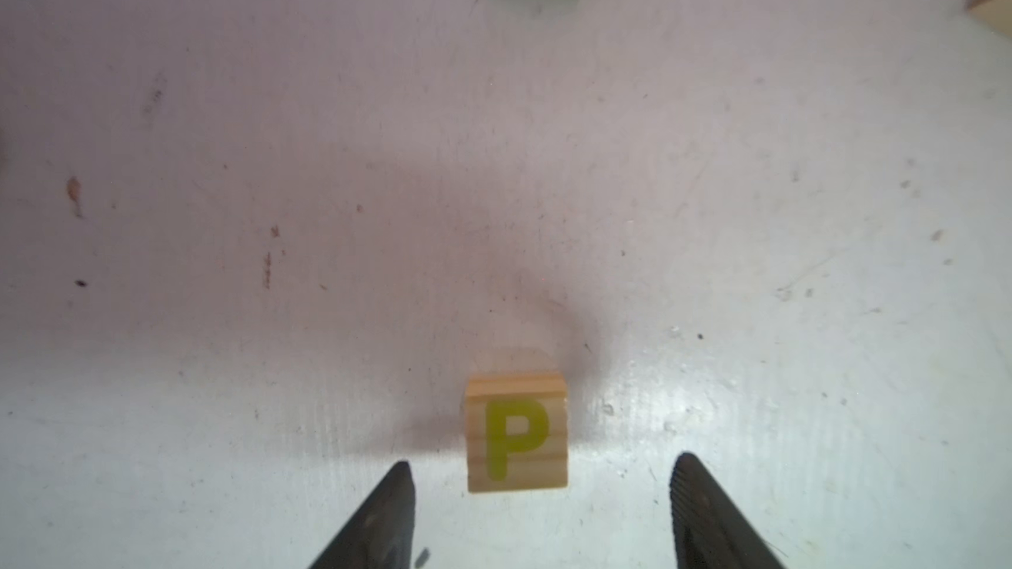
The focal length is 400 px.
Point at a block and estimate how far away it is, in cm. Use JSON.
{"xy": [515, 407], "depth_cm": 11.3}
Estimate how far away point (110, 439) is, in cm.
12.2
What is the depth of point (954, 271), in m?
0.132
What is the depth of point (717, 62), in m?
0.120
